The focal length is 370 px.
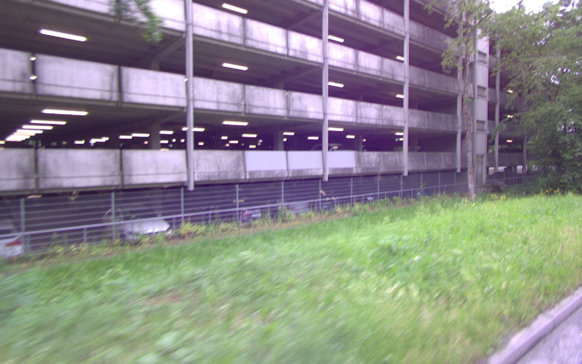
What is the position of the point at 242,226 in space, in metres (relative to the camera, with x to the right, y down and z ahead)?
(-2.12, 1.88, 16.46)

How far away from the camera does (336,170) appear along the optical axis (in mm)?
20002

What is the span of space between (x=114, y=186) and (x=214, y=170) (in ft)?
12.6

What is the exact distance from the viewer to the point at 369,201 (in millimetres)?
21896

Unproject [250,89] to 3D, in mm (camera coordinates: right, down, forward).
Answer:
(-1794, -4000, 16425)

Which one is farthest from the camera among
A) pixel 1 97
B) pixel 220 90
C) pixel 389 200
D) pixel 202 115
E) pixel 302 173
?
pixel 389 200

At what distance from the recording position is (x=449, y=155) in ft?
91.1

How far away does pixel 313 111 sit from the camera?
18.8 meters

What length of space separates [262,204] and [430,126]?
44.7ft

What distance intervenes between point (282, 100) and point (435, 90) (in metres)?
14.4

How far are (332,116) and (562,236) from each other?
560 inches

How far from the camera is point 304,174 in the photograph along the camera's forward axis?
18.6 meters

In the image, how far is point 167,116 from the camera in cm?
1620

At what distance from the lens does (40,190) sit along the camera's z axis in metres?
12.0

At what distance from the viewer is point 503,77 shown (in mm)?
37346

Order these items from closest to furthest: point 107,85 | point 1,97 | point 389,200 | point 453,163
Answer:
point 1,97 → point 107,85 → point 389,200 → point 453,163

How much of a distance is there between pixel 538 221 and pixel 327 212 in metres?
11.8

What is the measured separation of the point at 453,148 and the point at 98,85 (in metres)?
28.4

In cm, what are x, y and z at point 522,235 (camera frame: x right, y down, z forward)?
(499, 110, 774)

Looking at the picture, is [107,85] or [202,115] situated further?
[202,115]

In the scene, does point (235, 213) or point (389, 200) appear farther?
point (389, 200)

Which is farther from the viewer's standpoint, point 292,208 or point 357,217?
point 292,208

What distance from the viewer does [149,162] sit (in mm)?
13942
